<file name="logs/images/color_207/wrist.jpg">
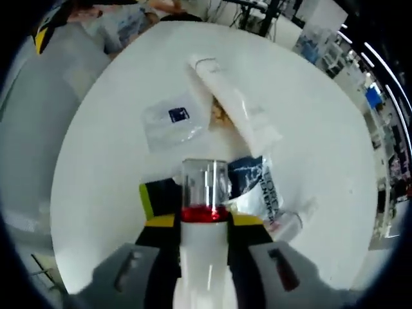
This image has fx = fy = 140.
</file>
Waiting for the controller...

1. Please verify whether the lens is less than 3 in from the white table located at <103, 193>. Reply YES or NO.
NO
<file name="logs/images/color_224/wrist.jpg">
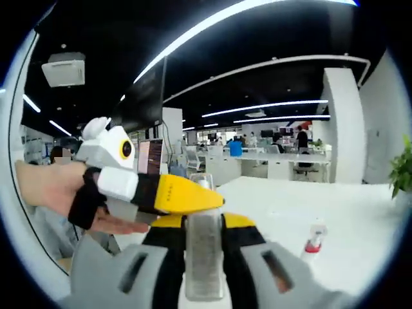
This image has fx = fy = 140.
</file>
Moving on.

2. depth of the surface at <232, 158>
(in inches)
about 112.4 in
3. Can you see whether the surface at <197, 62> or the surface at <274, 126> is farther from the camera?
the surface at <274, 126>
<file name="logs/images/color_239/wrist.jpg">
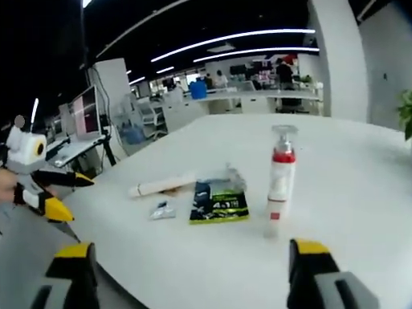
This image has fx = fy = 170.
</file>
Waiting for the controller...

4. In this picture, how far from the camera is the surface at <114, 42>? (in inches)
about 113.8 in
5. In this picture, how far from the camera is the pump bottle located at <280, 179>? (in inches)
about 8.9 in
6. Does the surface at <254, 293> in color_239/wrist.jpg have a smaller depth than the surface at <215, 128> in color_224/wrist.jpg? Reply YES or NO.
YES
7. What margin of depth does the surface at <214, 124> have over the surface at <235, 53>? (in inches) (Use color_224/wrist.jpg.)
about 145.6 in
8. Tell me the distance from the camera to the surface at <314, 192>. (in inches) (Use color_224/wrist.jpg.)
about 25.5 in
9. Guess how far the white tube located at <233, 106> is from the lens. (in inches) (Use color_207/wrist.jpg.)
about 5.8 in
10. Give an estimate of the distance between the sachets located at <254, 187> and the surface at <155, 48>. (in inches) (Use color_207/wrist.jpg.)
about 12.5 in
